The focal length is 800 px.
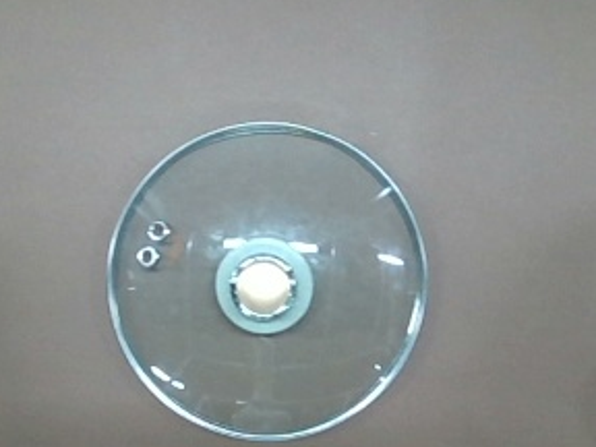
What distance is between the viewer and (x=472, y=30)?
0.627m

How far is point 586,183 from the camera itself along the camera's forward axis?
62.3 centimetres

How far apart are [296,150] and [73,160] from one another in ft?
0.554

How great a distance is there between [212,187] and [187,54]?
10.0 centimetres

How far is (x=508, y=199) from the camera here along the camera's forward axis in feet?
2.034

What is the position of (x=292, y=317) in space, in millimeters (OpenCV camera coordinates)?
(-4, 69, 577)

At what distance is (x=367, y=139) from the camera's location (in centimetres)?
61.9

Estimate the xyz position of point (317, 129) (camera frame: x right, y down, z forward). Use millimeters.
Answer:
(14, -69, 618)

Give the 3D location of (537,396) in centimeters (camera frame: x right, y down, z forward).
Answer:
(18.2, 13.3, 61.1)

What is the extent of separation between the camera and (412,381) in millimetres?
608

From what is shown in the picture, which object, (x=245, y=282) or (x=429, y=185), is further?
(x=429, y=185)

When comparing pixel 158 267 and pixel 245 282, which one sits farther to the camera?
pixel 158 267

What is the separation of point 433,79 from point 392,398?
242 millimetres

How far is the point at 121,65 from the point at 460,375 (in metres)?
0.348

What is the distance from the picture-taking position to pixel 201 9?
62.0 centimetres

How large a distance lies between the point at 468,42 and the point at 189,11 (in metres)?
0.210

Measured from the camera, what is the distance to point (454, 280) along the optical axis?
61.4 cm

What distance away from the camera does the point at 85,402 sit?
597 mm

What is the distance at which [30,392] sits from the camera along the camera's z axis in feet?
1.955

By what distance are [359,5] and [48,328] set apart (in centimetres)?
33.7
